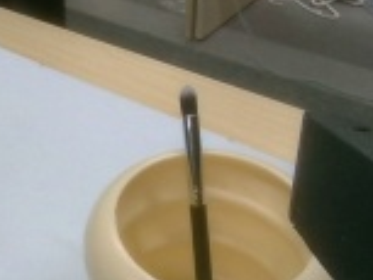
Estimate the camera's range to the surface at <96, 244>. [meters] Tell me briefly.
The distance from the camera to the surface at <96, 244> is 0.212m.

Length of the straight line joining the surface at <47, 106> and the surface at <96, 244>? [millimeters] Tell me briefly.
Measured point to point, the surface at <47, 106> and the surface at <96, 244> are 252mm apart.

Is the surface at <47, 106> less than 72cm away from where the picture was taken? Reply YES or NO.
YES

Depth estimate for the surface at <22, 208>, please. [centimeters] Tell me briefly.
Measured from the camera, the surface at <22, 208> is 34.9cm away.

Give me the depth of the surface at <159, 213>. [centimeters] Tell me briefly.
In this image, the depth of the surface at <159, 213> is roughly 26.6cm.

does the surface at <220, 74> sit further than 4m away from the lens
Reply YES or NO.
NO

